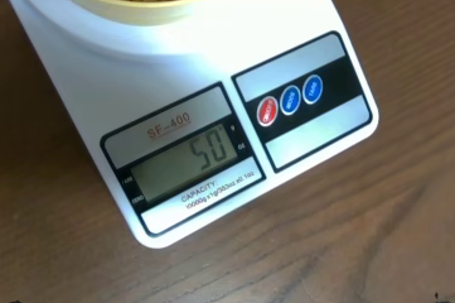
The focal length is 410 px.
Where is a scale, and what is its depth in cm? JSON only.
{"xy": [217, 100], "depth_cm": 20.7}
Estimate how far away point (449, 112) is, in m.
0.262
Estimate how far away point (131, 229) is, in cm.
19.9
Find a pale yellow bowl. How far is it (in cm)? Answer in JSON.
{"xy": [139, 13], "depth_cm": 16.3}
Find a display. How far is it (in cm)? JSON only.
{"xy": [178, 167], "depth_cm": 20.4}
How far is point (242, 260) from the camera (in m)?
0.227
